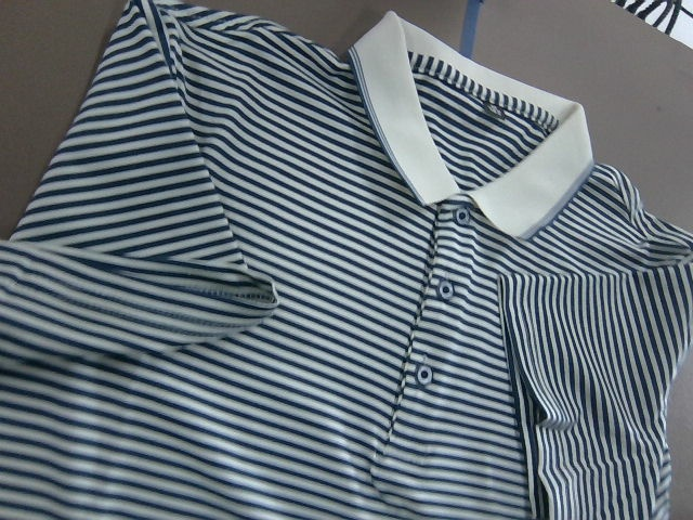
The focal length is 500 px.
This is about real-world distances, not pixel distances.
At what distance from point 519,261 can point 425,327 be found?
0.089 meters

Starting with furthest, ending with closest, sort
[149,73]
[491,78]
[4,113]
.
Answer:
[491,78] → [149,73] → [4,113]

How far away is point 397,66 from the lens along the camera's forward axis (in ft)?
0.959

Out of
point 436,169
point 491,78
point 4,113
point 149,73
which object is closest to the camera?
point 4,113

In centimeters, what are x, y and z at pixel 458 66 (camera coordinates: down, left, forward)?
(-12.4, -7.0, 31.7)

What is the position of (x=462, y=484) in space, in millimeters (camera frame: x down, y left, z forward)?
(121, -63, 274)

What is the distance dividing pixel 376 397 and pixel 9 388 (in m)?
0.166

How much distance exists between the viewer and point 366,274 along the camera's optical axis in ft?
0.909

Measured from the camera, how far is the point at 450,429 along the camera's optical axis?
276 millimetres

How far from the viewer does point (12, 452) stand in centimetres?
20.2

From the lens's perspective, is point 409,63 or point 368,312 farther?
point 409,63

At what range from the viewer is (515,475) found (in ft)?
0.951

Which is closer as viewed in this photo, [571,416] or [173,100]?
[173,100]

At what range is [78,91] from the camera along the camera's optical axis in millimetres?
239

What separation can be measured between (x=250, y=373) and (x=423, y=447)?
0.331 feet

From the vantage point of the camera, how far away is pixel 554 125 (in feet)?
1.140

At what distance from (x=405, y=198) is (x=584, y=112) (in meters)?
0.178

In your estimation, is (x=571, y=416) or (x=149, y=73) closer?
(x=149, y=73)

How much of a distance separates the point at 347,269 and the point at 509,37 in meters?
0.217

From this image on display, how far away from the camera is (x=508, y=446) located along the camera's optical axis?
291 millimetres

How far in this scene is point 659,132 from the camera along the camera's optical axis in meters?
0.403

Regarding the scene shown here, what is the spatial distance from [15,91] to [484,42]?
28.3 cm

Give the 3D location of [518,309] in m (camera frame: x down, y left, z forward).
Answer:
(0.029, -0.107, 0.315)
